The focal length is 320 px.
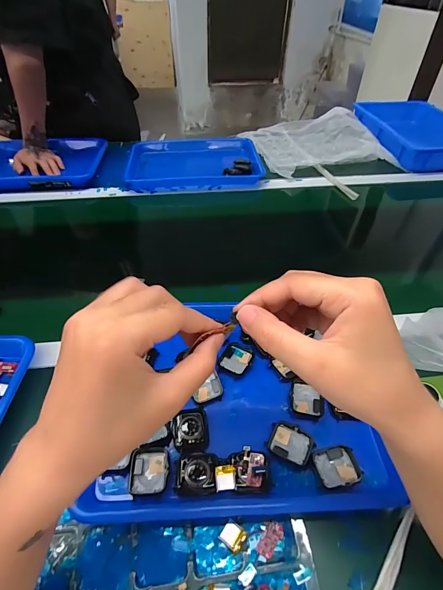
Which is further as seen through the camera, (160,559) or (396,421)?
(160,559)

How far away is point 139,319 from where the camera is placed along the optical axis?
164 mm

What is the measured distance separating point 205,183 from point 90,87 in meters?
0.450

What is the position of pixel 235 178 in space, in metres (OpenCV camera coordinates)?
(0.032, -0.272, 0.746)

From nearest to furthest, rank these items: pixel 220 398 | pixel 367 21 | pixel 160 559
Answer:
pixel 160 559 → pixel 220 398 → pixel 367 21

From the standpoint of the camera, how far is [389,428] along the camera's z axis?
177mm

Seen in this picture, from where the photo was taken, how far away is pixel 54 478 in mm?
164

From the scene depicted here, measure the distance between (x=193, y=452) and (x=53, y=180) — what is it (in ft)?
2.239

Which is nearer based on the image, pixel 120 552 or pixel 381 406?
pixel 381 406

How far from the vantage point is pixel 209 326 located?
200 mm

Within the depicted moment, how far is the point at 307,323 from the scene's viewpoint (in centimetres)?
22.9

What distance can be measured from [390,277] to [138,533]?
3.200 ft

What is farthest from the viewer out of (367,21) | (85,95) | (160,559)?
(367,21)

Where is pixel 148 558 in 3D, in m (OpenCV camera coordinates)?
(-0.065, 0.236, 0.286)

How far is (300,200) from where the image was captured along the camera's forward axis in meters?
1.808

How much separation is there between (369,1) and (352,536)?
2.828 meters

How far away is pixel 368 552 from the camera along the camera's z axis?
0.291 metres

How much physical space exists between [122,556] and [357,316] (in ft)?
0.977

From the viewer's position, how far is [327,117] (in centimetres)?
88.5

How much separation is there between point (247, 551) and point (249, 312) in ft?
0.773

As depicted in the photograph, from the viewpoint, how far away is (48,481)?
16.3 centimetres

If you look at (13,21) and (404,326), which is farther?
(13,21)

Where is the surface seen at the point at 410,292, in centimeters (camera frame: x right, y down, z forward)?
(56.6, -0.8, 95.7)
